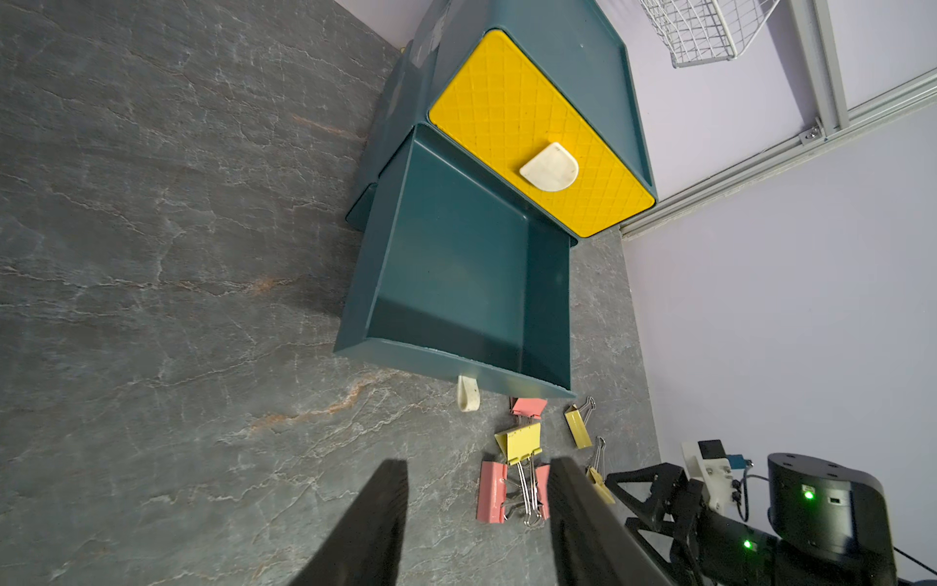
width of the yellow top drawer in inches?
Answer:
2.6
